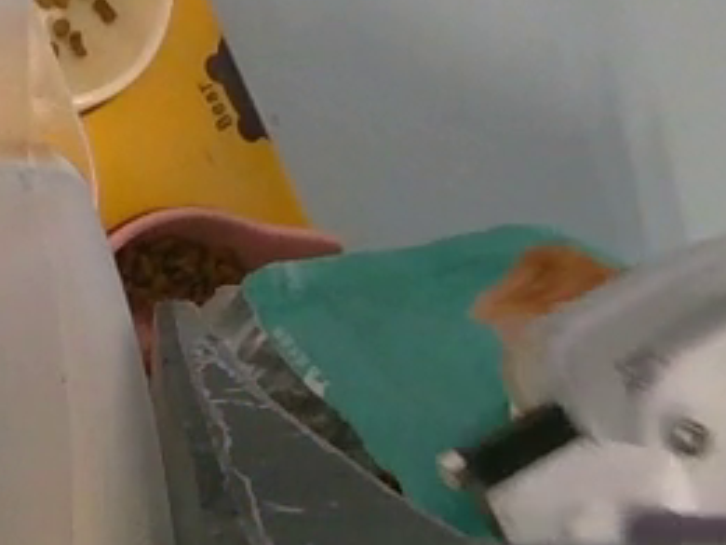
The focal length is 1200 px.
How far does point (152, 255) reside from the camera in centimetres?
43.7

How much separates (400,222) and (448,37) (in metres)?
0.12

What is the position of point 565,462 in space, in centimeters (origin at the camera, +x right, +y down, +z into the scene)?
(2.7, 2.7, 18.6)

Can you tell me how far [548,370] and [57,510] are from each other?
3.51 inches

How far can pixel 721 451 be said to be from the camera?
0.18 meters

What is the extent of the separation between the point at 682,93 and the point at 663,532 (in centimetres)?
62.9

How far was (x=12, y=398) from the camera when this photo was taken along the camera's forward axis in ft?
0.41

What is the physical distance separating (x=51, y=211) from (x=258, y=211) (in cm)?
31.0

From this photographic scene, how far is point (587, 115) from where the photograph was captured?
0.71m

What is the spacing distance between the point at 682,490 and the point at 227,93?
0.31 meters

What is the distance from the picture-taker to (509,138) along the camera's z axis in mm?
653

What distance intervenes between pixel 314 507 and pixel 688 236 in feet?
2.24

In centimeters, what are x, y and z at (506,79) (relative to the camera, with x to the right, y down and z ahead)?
(7.2, -10.3, 66.5)

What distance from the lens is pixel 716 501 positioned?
18.5 cm

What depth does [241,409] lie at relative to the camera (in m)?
0.11

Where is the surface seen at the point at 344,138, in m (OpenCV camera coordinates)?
(-0.011, -0.063, 0.571)

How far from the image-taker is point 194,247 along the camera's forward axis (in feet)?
1.47

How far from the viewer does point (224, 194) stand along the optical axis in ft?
1.49
